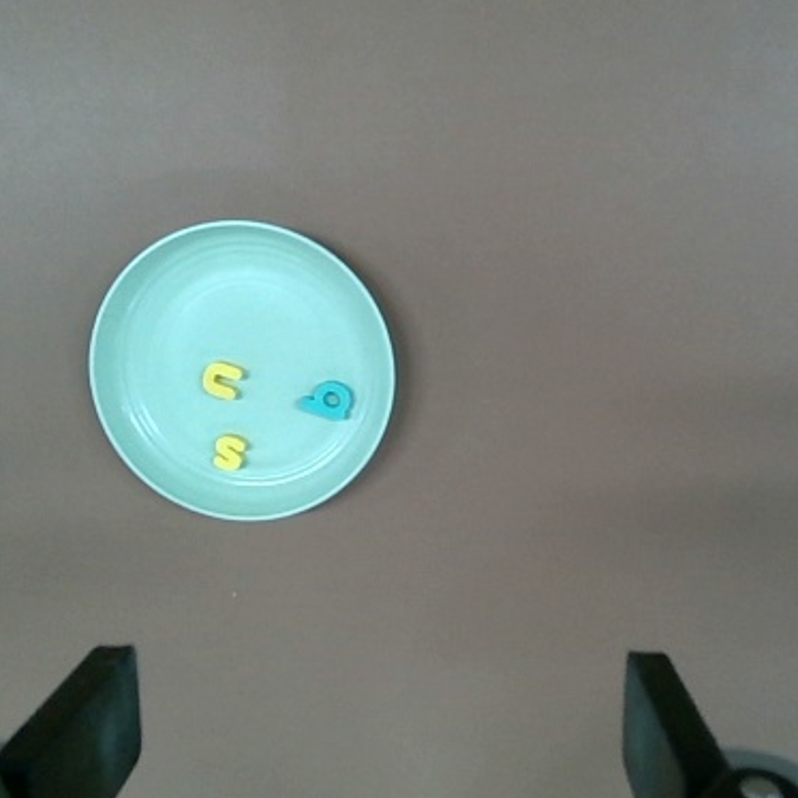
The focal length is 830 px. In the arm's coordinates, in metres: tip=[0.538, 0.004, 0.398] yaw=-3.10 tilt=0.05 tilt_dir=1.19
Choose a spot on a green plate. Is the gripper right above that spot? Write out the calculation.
Green plate: at (161, 431)
Going straight down, the gripper lands at: (433, 364)
Offset right in the picture ≈ -0.186 m
Offset up in the picture ≈ -0.042 m
Picture right, in the arm's axes = (cos(yaw), sin(yaw)) = (cos(-3.10), sin(-3.10)) = (-0.999, -0.042)
Picture up, in the arm's axes = (-sin(yaw), cos(yaw)) = (0.042, -0.999)
Move = offset right × picture right + offset up × picture up = -0.186 × (-0.999, -0.042) + (-0.042) × (0.042, -0.999) = (0.184, 0.050) m
Target = tip + move = (0.538, 0.004) + (0.184, 0.050) = (0.722, 0.054) m
Distance to move = √(0.184² + 0.050²) = 0.191 m
Lined up (within 0.02 m)? 0.191 ≥ 0.02, so no
